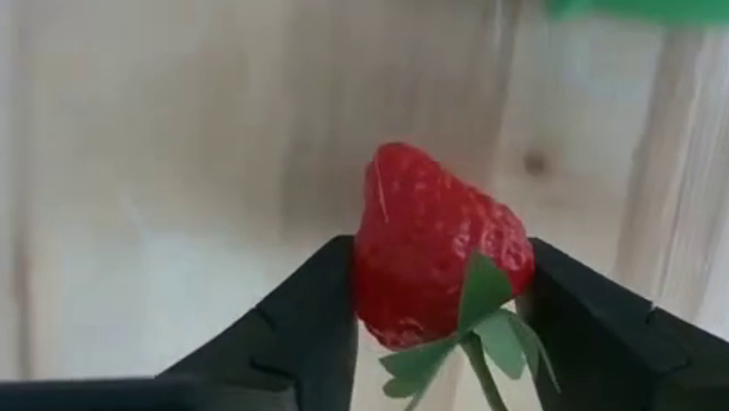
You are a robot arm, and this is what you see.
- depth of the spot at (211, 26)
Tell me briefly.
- Estimated at 0.102 m.
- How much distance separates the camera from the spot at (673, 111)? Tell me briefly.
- 0.114 m from the camera.
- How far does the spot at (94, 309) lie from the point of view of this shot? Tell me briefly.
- Looks like 0.120 m.
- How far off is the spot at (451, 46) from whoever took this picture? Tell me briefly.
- I'd estimate 0.106 m.
